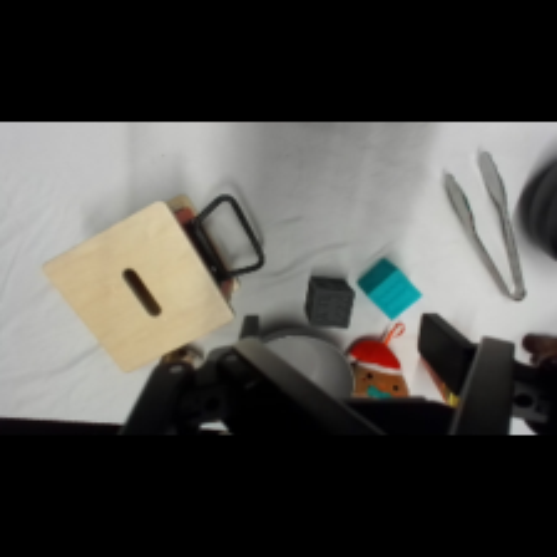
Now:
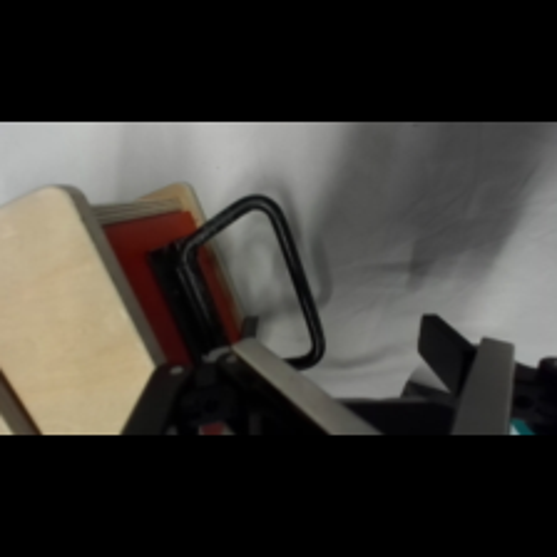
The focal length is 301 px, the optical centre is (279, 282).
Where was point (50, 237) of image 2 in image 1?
[159, 218]
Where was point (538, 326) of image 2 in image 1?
[358, 237]
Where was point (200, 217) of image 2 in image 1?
[194, 210]
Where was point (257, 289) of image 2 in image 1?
[228, 242]
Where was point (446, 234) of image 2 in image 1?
[310, 201]
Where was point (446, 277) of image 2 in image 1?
[314, 221]
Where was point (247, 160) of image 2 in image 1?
[214, 179]
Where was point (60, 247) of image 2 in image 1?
[163, 222]
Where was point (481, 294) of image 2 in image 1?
[331, 226]
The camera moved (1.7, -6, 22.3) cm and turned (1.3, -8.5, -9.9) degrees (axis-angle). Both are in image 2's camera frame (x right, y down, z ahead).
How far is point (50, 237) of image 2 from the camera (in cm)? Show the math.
Match in image 1: (159, 218)
Lens distortion: small
With the camera's turn undone = (159, 218) rotated by (-1.3, 8.5, 9.9) degrees = (220, 213)
Shift in x = 220 - 50 = 170 px
Pixels from centre = 220 - 279 = -59 px
Depth = (focal length * move right - pixels from centre * move ahead) / shift = (301 * 1.7 - (-59) * 22.3) / 170 = (511.7 - (-1315.7)) / 170 = 1827.4 / 170 = 10.7 cm
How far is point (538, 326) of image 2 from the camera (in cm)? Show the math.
Match in image 1: (358, 237)
Lens distortion: small
With the camera's turn undone = (358, 237) rotated by (-1.3, 8.5, 9.9) degrees = (414, 261)
Shift in x = 414 - 538 = -124 px
Pixels from centre = 414 - 279 = 135 px
Depth = (focal length * move right - pixels from centre * move ahead) / shift = (301 * 1.7 - 135 * 22.3) / (-124) = (511.7 - 3010.5) / (-124) = -2498.8 / (-124) = 20.2 cm
